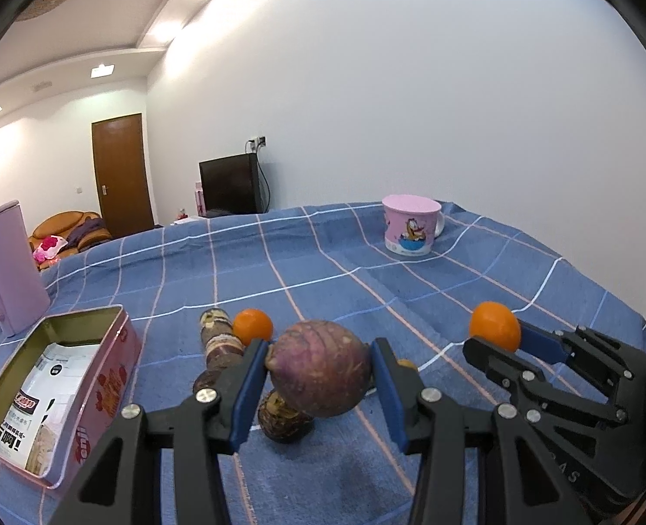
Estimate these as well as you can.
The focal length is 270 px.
which of point (339, 192) and point (260, 206) does the camera see from farther away
Answer:
Between point (339, 192) and point (260, 206), the more distant from the lens is point (260, 206).
Let me know the depth of point (119, 218). Use m. No need to be exact.
Answer:
Point (119, 218) appears at a camera distance of 3.2 m.
Where along the depth axis is point (180, 217), counting from the camera (m)? No need to be exact.
Answer:
From the lens, point (180, 217) is about 2.3 m away.
depth from camera for point (450, 369)
Use m. No need to be exact.
Answer:
Point (450, 369) appears at a camera distance of 0.2 m.
Compute the depth difference, point (150, 331) minus point (116, 394). Use m. No need to be exact.
Answer:
Behind point (116, 394), at a greater camera distance, sits point (150, 331), by 0.1 m.
Please compute the straight-line distance between point (180, 217) and point (116, 394). Use m. No need to be exact.
Answer:
The straight-line distance between point (180, 217) and point (116, 394) is 2.5 m.
